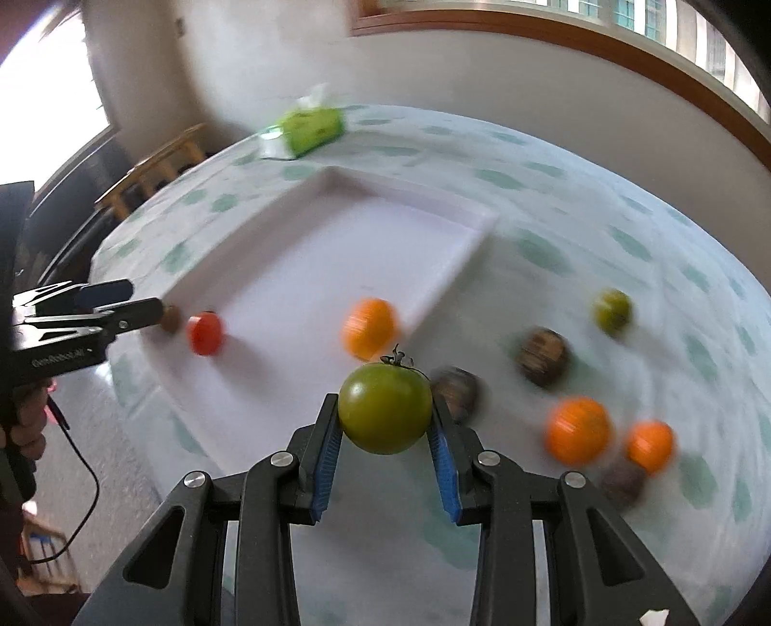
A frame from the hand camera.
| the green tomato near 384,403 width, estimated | 1.3 inches. |
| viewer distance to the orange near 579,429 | 5.1 inches. |
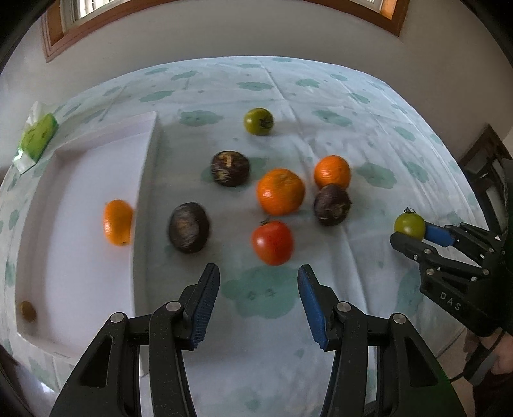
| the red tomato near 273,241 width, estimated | 1.2 inches. |
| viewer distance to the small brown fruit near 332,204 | 6.5 inches. |
